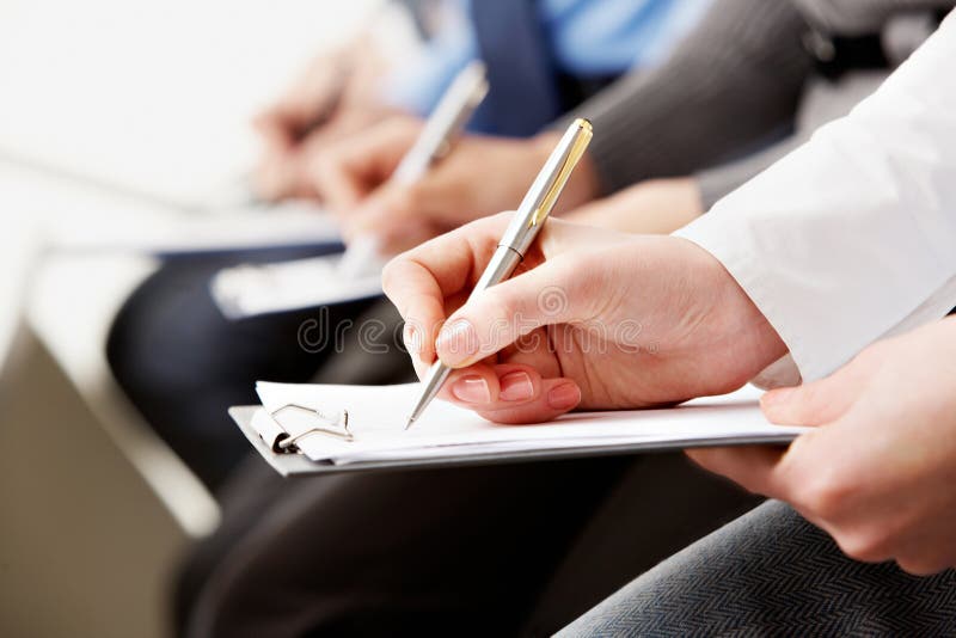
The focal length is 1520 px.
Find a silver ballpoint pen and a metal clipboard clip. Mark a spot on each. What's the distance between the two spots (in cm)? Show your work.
Silver ballpoint pen: at (520, 234), depth ≈ 59.3 cm
Metal clipboard clip: at (320, 427), depth ≈ 54.1 cm
Gap in the image plane ≈ 10.2 cm
Depth gap = 59.3 − 54.1 = 5.2 cm
Distance = √(gap in the image plane² + depth gap²) = √(10.2² + 5.2²) = 11.4 cm
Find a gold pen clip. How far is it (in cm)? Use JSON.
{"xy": [564, 171], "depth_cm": 59.5}
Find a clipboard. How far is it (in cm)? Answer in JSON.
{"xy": [306, 464], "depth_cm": 51.9}
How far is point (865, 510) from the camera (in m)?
0.516
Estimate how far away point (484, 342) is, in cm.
56.4
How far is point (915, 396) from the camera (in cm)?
51.6
